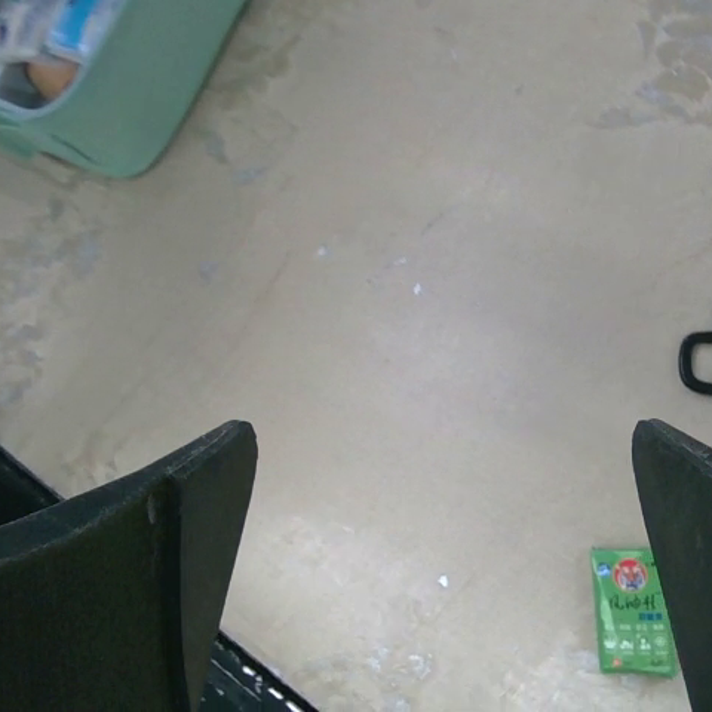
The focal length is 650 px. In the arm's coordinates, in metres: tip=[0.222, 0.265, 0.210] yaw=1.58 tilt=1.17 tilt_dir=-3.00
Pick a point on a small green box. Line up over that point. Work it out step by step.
Small green box: pixel (632, 626)
Spot straight below the gripper: (562, 487)
Offset right in the image ≈ 0.031 m
Offset up in the image ≈ -0.065 m
Image right, in the arm's axes = (cos(yaw), sin(yaw)) = (cos(1.58), sin(1.58)) = (-0.009, 1.000)
Image up, in the arm's axes = (-sin(yaw), cos(yaw)) = (-1.000, -0.009)
Move = offset right × image right + offset up × image up = 0.031 × (-0.009, 1.000) + (-0.065) × (-1.000, -0.009) = (0.065, 0.032) m
New position = tip + move = (0.222, 0.265) + (0.065, 0.032) = (0.287, 0.297) m
Distance to move = √(0.065² + 0.032²) = 0.072 m
Lined up before moving (within 0.02 m)? 0.072 ≥ 0.02, so no
